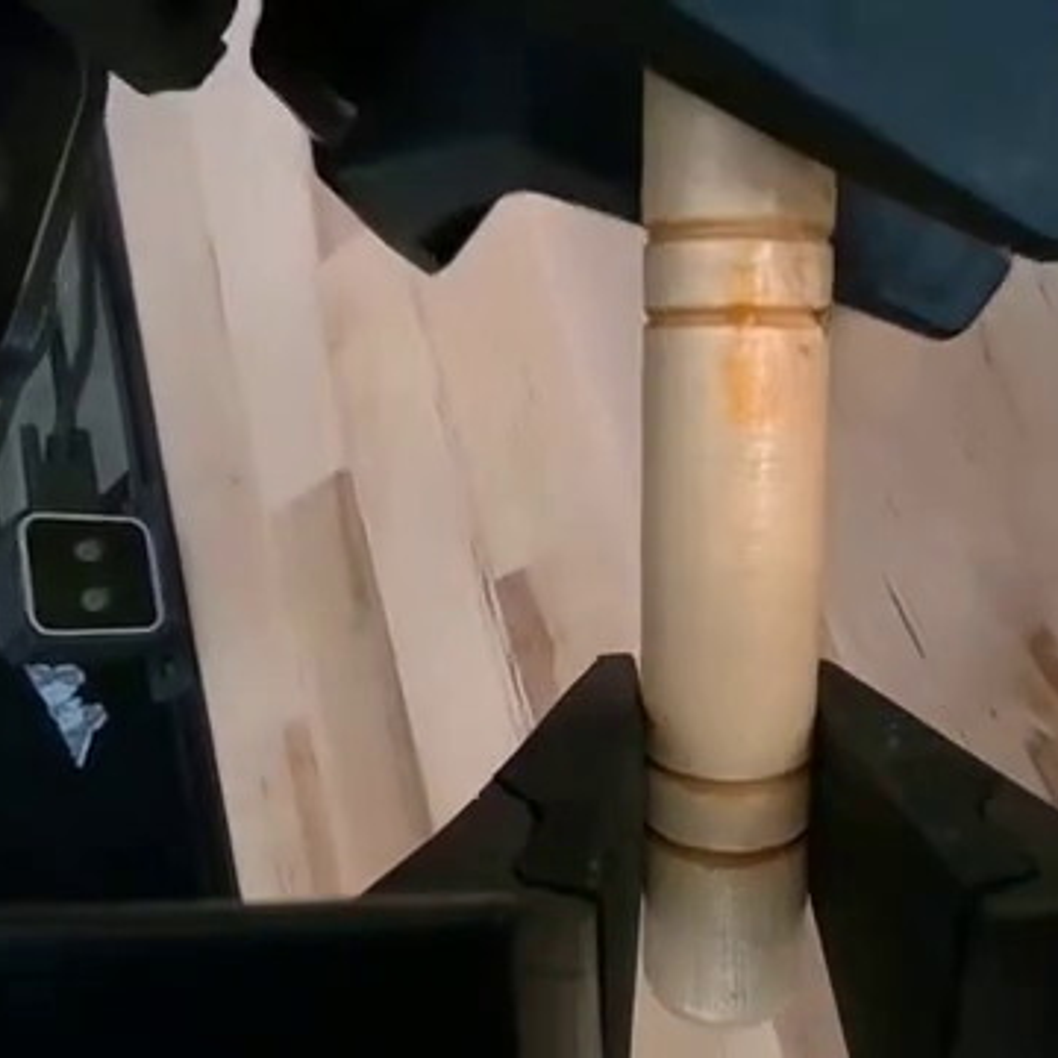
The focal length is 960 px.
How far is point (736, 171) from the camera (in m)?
0.082
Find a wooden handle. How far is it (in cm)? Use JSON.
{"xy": [742, 195], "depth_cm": 8.3}
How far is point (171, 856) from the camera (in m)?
0.344
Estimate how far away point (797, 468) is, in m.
0.089
